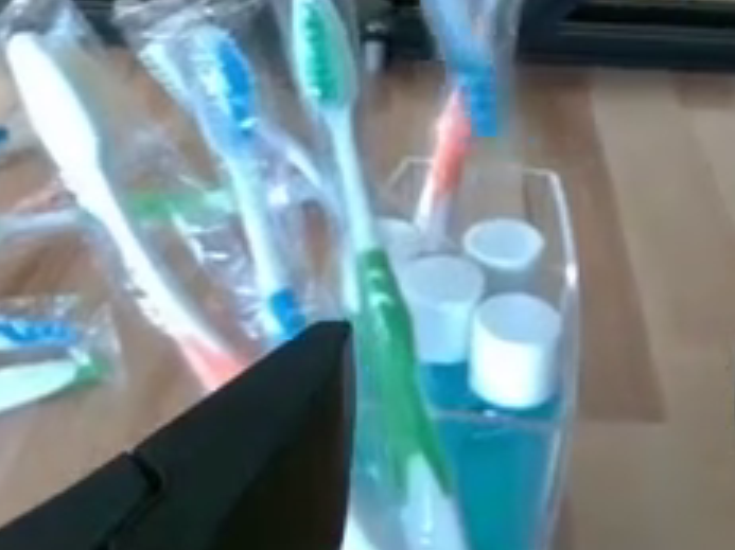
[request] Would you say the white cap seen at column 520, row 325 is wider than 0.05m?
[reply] no
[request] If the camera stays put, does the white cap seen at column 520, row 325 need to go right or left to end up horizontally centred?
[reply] left
